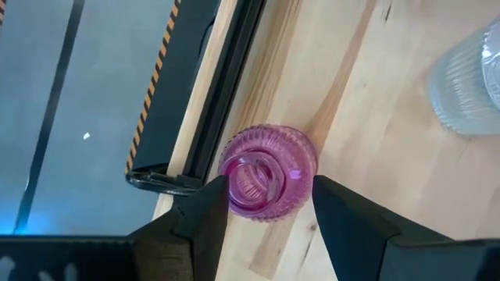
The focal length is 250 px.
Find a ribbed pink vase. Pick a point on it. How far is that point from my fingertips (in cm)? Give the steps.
Where the fingertips would meet: at (275, 186), depth ≈ 11.0 cm
Ribbed pink vase: at (268, 163), depth ≈ 13.5 cm
Forward = object depth − fingertip depth = 13.5 − 11.0 = 2.5 cm
Right of the fingertips ≈ -0.1 cm
Down from the fingertips ≈ -0.8 cm
Distance = √(forward² + right² + down²) = √(2.5² + (-0.1)² + (-0.8)²) = 2.6 cm
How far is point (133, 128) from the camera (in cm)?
125.6
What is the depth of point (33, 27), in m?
1.42
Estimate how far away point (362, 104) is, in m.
0.22
